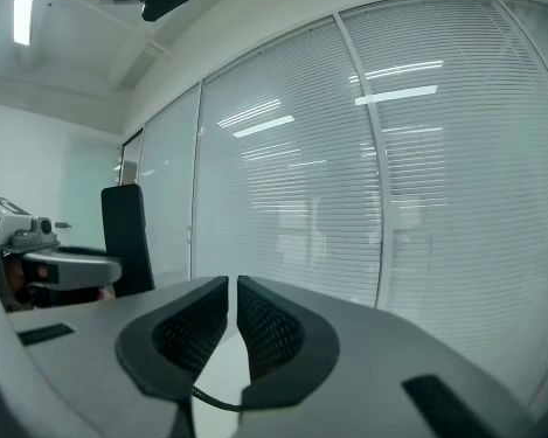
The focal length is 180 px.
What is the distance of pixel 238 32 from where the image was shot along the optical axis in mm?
886

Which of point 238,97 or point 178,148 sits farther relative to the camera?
point 178,148

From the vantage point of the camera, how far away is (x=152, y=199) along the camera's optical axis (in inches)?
53.94

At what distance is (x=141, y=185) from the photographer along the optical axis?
1.493 metres

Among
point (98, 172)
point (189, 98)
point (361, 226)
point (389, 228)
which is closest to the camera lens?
point (389, 228)

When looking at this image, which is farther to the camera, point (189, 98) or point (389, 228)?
point (189, 98)

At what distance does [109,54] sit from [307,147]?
3044 millimetres

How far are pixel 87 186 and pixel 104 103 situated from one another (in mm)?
1403

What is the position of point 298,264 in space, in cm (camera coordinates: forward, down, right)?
(80.2, 20.4, 11.2)

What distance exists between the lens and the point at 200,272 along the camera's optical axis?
1070mm

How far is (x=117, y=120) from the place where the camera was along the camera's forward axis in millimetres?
1831

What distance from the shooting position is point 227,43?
940mm

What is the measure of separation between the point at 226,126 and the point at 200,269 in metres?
0.938

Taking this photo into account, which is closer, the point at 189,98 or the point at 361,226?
the point at 361,226

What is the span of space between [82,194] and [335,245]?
2.933 meters

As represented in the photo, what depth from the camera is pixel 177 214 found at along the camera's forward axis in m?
1.183

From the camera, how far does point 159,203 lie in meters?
1.306

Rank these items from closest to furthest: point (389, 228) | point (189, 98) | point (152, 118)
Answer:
1. point (389, 228)
2. point (189, 98)
3. point (152, 118)

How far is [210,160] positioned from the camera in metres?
1.032

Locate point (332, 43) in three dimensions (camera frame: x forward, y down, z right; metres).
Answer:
(0.654, -0.880, 0.355)

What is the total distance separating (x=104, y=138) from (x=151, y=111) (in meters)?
1.125

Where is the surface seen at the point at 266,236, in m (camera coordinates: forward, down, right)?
(0.870, 0.086, -0.033)

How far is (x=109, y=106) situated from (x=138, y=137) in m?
1.044
